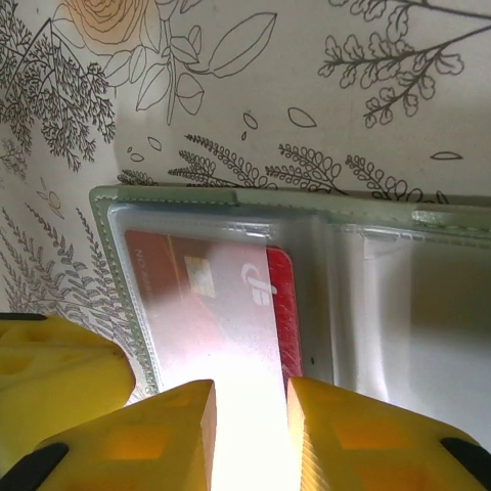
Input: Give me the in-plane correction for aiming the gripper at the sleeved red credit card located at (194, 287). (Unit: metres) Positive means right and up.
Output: (-0.015, 0.017)
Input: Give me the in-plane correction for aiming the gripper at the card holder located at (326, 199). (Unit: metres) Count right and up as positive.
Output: (0.016, 0.044)
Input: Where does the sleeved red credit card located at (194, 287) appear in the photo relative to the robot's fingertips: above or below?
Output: Above
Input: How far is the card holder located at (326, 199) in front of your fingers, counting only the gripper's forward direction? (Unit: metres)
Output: 0.013
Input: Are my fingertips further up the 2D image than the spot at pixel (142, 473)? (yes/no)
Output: Yes
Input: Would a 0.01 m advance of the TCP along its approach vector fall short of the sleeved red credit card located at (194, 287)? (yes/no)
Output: Yes
